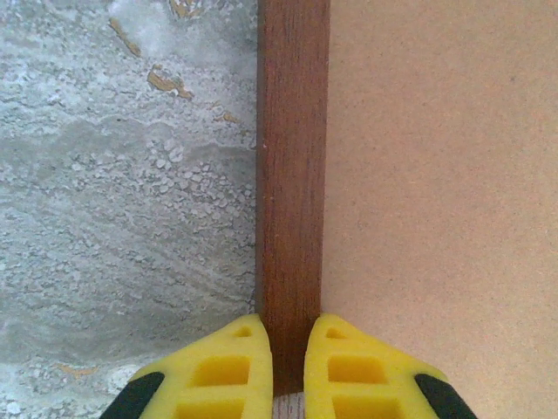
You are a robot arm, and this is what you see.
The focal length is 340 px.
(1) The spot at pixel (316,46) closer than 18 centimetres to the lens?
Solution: yes
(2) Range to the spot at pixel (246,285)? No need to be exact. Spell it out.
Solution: ten centimetres
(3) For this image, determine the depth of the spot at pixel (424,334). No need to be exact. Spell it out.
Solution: eleven centimetres
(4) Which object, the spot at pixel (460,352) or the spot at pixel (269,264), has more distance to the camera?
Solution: the spot at pixel (460,352)
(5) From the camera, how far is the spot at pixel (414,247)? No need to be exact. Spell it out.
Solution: eleven centimetres
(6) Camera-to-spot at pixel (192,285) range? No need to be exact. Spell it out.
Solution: ten centimetres
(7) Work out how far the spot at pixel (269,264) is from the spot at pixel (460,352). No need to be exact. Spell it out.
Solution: eight centimetres
